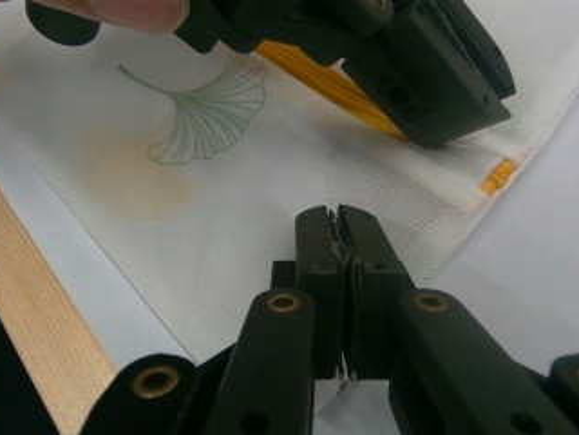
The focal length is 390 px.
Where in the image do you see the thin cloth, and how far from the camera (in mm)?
[216,182], 129 mm

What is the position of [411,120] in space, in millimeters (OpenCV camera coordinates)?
(33, -26, 105)

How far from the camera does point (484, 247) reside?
0.101 m

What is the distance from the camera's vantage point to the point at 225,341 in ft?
0.335

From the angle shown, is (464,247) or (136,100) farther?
(136,100)

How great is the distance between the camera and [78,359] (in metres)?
0.138

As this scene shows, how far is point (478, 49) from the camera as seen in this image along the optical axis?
0.094m

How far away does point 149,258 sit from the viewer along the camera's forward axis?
0.407 ft

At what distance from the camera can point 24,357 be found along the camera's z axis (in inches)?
5.67

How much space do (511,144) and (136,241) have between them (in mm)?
117

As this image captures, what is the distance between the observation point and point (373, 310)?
68 mm

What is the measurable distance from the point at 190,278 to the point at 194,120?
5.8 cm

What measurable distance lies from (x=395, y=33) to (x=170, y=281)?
3.55 inches

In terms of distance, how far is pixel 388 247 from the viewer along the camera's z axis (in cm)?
7.6

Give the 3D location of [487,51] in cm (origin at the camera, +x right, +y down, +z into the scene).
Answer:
(4.9, -4.1, 9.5)

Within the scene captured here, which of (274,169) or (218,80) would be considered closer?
(274,169)

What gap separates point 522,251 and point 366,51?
0.064 m

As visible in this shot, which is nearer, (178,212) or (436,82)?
(436,82)
